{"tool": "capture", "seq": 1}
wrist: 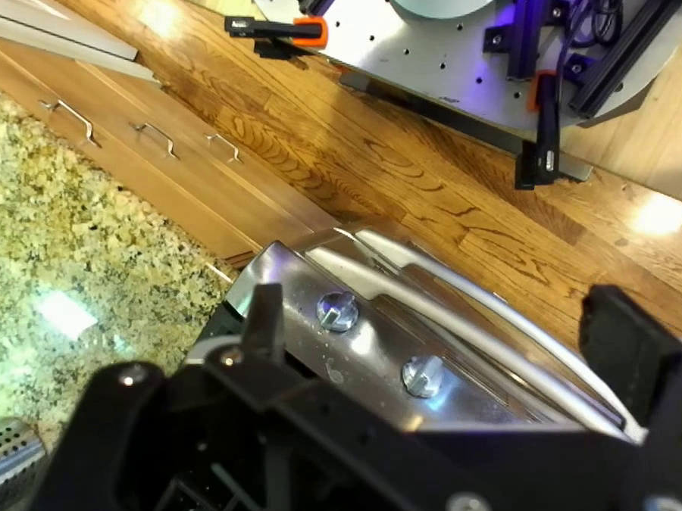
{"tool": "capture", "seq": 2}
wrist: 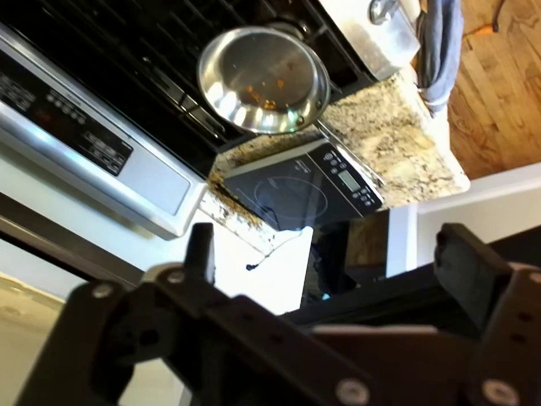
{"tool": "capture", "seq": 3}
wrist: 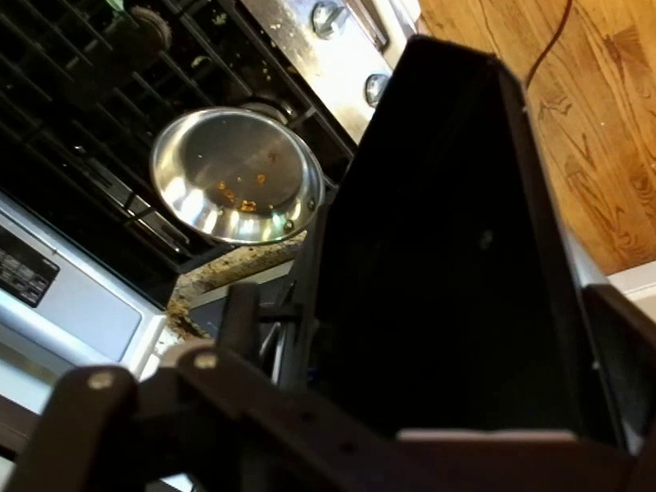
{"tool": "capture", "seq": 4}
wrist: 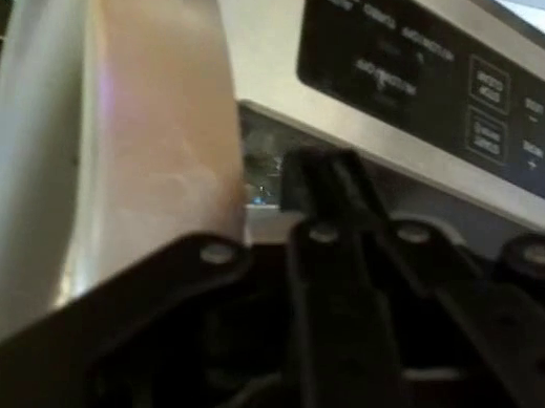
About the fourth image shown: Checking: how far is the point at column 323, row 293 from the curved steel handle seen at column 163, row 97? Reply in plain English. The 3D distance between the point at column 323, row 293 and the curved steel handle seen at column 163, row 97 comes to 75 millimetres.
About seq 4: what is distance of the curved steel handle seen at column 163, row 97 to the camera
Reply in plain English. The picture puts the curved steel handle seen at column 163, row 97 at a depth of 166 millimetres.
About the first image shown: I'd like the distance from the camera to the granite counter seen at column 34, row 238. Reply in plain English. From where the picture was taken, the granite counter seen at column 34, row 238 is about 757 millimetres away.
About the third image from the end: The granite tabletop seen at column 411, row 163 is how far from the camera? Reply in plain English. Judging by eye, the granite tabletop seen at column 411, row 163 is 1037 millimetres from the camera.
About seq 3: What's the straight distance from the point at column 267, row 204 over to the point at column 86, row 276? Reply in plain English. A straight line from the point at column 267, row 204 to the point at column 86, row 276 would be 327 millimetres long.
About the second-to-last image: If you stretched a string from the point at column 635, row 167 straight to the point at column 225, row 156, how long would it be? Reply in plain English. The point at column 225, row 156 lies at a distance from the point at column 635, row 167 of about 1696 millimetres.
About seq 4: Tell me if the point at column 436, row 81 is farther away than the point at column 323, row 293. Yes.
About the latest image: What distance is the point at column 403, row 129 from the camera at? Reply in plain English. Relative to the camera, the point at column 403, row 129 sits at a depth of 242 millimetres.
